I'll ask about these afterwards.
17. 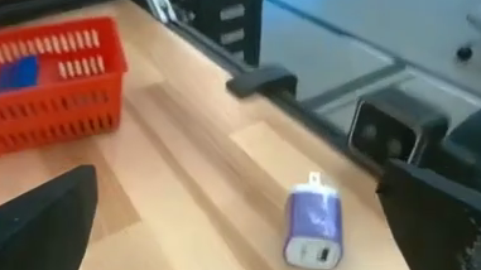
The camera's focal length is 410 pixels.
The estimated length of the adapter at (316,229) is 5.5 cm.
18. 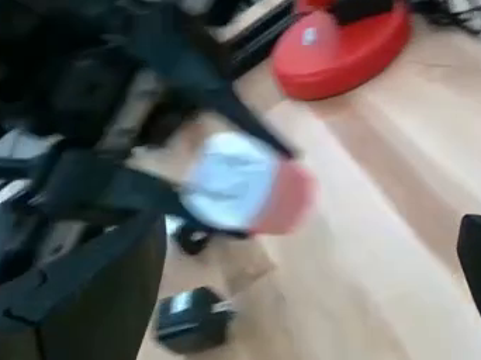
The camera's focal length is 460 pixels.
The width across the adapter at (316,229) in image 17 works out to 2.7 cm.
